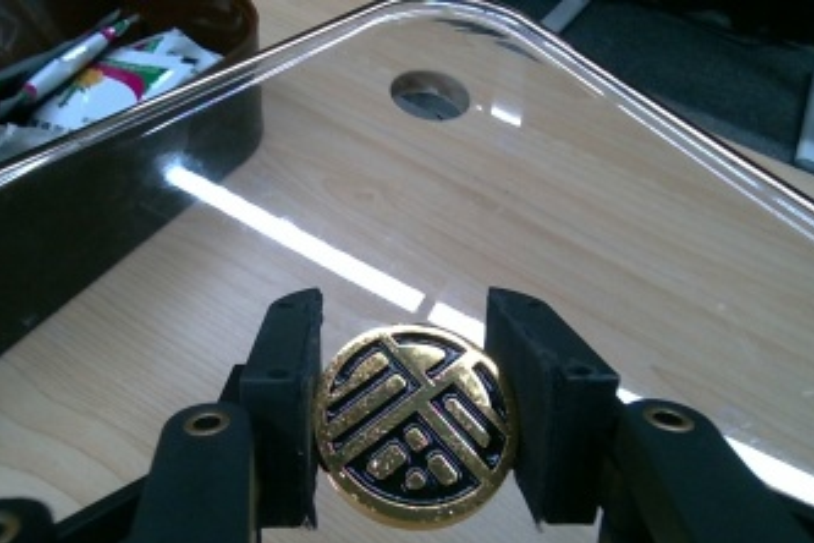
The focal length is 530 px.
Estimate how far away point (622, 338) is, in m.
0.24
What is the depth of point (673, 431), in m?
0.06
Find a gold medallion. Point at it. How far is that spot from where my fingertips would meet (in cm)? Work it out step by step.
Where the fingertips would meet: pixel (400, 324), depth ≈ 11.2 cm
Gold medallion: pixel (414, 419), depth ≈ 8.4 cm
Ahead = object depth - fingertip depth = 8.4 - 11.2 = -2.8 cm
Right of the fingertips ≈ 0.0 cm
Down from the fingertips ≈ 1.3 cm
Total distance = √(ahead² + right² + down²) = √((-2.8)² + 0.0² + 1.3²) = 3.1 cm
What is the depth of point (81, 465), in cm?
19.1
